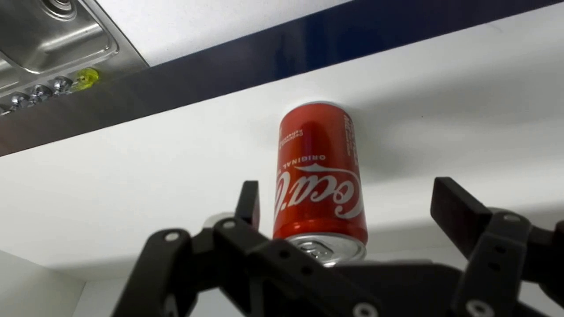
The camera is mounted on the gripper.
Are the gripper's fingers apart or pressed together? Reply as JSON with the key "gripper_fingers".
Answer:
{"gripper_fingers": "apart"}
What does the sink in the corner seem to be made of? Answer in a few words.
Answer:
Shiny metal, likely stainless steel
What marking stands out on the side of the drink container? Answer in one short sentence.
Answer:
It has large white Coca-Cola lettering, which appears upside down in the photo.
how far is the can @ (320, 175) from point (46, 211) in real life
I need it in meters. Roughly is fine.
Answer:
0.36
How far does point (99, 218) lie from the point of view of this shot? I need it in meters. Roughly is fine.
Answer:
0.38
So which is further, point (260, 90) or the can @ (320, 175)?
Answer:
point (260, 90)
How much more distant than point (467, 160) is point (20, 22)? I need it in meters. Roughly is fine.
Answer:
0.74
